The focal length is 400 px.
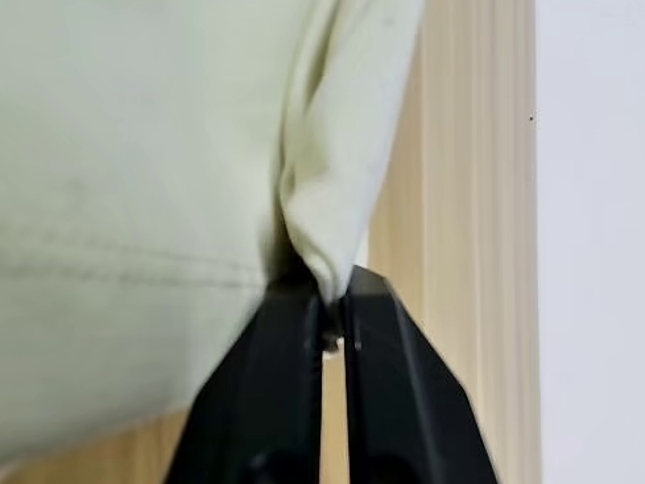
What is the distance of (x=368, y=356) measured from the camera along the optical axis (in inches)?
2.47

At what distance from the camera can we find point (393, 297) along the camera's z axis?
0.072 metres

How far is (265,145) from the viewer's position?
9.2cm

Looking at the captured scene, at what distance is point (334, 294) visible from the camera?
0.246 ft

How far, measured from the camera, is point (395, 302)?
0.232ft

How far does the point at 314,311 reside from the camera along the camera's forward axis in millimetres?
69

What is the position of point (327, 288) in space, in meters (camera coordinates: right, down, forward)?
(0.001, 0.009, 0.075)

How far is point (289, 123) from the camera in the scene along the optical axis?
9.3cm

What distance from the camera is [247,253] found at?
0.082 meters

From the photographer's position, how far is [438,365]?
0.063 meters
